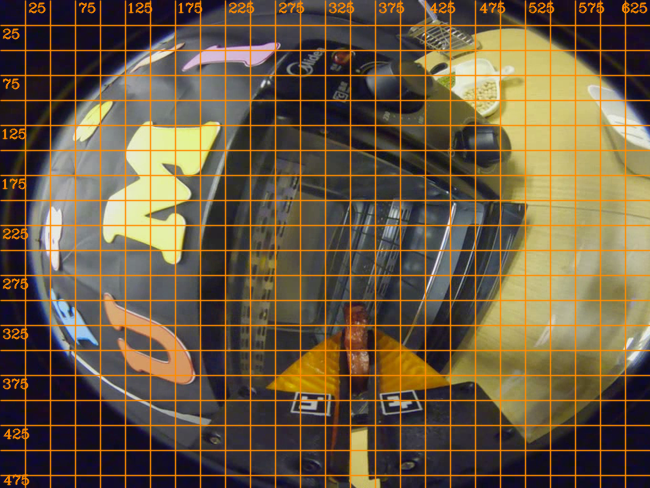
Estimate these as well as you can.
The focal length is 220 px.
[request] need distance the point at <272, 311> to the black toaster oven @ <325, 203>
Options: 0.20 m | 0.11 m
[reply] 0.20 m
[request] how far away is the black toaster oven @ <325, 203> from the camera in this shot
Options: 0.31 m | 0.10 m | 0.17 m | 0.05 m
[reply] 0.31 m
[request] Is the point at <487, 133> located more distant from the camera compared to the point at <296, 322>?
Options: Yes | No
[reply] No
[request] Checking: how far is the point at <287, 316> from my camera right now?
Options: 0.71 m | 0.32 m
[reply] 0.32 m
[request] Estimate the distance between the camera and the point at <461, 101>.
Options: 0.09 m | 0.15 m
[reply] 0.09 m
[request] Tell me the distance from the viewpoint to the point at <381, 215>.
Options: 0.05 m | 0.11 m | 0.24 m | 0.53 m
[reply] 0.24 m
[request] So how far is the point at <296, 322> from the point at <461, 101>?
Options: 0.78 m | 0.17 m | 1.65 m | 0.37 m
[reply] 0.37 m
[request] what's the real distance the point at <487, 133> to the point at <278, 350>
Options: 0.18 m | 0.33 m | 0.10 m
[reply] 0.33 m
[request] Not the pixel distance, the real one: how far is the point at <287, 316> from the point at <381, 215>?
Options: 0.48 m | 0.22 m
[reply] 0.22 m
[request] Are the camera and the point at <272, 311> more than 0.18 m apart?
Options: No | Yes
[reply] Yes
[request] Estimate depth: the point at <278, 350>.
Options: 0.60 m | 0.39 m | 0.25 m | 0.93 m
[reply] 0.25 m
